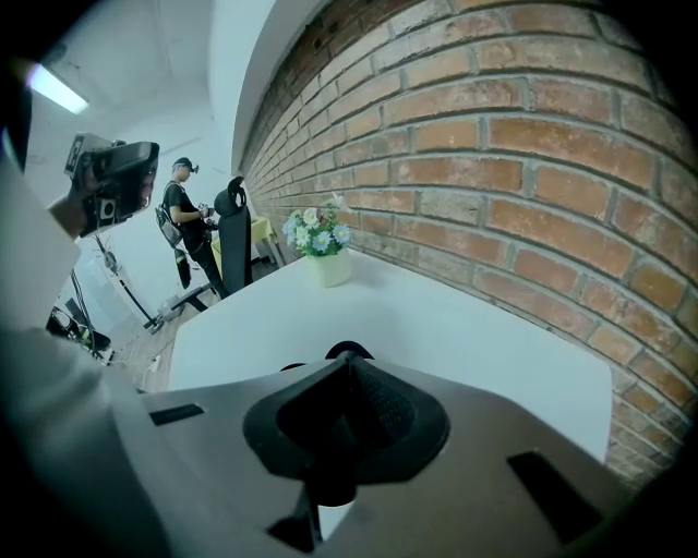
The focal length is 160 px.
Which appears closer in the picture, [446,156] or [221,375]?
[446,156]

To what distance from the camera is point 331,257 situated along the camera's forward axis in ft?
1.145

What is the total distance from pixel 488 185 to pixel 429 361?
268 millimetres

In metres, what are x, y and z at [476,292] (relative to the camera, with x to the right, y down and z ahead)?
(0.242, 0.029, 0.273)

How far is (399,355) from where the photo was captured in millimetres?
222

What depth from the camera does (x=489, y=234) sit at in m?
0.212

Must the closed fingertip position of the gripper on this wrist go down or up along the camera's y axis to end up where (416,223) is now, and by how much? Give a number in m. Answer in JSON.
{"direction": "up", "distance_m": 0.164}

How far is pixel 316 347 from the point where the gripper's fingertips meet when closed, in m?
0.171

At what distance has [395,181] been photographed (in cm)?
30.4

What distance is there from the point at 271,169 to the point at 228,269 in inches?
25.55

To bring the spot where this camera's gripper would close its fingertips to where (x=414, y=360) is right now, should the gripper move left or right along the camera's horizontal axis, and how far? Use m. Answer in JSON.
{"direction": "right", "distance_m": 0.098}

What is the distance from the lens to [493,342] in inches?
7.72

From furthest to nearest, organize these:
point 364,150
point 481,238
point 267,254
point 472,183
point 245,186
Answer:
point 267,254
point 245,186
point 364,150
point 481,238
point 472,183

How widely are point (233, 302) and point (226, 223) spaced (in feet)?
2.118

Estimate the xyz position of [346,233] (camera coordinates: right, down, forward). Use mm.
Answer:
(-9, -86, 316)

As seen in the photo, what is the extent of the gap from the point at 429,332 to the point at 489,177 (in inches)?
9.97

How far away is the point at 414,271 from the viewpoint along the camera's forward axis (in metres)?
0.380

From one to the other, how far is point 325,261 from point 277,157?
74.5 cm

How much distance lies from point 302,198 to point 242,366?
68.1cm

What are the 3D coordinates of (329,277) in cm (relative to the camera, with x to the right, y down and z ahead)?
(-4.7, -0.1, 37.2)

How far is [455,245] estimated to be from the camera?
270 mm

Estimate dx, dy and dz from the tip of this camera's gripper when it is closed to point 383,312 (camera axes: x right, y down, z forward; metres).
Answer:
(0.067, 0.010, 0.189)

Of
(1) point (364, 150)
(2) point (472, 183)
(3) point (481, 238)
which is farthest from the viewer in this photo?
(1) point (364, 150)

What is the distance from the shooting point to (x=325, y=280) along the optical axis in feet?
1.237

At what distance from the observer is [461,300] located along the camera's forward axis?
0.277 meters

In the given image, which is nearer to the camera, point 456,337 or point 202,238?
point 456,337
